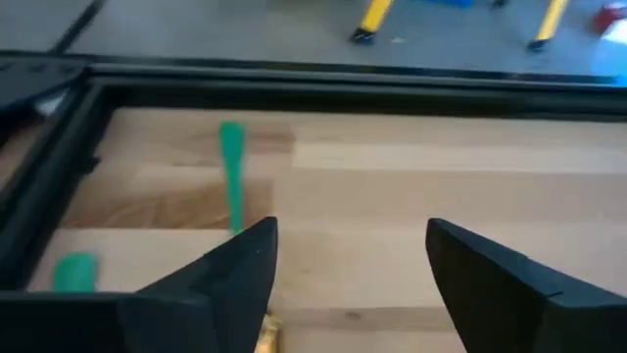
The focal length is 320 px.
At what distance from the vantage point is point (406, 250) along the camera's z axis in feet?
0.648

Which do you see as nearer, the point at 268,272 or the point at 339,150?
the point at 268,272

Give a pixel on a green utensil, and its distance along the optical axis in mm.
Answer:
(232, 172), 220 mm

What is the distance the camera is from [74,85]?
0.730ft

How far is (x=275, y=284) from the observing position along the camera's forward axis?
17.6 cm

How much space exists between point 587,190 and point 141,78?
13.94 inches

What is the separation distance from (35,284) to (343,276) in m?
0.161

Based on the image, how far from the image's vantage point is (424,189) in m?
0.229

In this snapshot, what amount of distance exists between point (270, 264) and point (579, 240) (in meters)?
0.231

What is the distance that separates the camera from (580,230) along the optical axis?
22.1cm

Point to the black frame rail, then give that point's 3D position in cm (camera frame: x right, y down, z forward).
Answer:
(293, 79), at (-1.9, -8.1, 25.7)

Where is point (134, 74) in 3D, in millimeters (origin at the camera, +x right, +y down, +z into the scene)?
(-137, -80, 237)

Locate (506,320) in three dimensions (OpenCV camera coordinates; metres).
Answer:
(0.036, 0.027, 0.060)

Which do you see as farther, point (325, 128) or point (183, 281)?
point (325, 128)

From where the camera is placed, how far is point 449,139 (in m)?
0.265

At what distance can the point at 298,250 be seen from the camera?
19.0cm

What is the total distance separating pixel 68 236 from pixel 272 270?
6.04 inches

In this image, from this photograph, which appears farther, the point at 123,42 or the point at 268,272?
the point at 123,42

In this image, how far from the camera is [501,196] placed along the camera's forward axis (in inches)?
9.14
